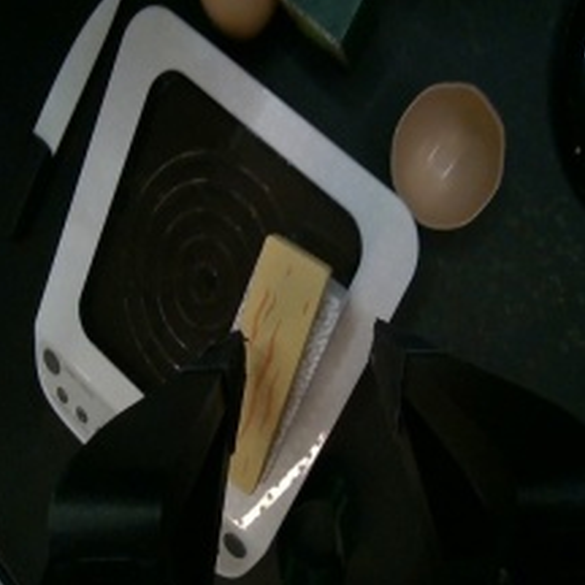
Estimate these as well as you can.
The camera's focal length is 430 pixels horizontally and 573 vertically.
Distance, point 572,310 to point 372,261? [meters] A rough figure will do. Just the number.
0.09

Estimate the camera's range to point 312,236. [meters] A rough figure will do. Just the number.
0.20

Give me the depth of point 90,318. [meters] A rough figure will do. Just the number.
0.23

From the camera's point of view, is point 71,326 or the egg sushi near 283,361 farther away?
point 71,326

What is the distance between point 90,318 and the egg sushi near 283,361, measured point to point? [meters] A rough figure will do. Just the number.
0.13

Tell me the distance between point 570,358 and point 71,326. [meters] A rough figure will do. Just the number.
0.25

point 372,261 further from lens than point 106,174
No.

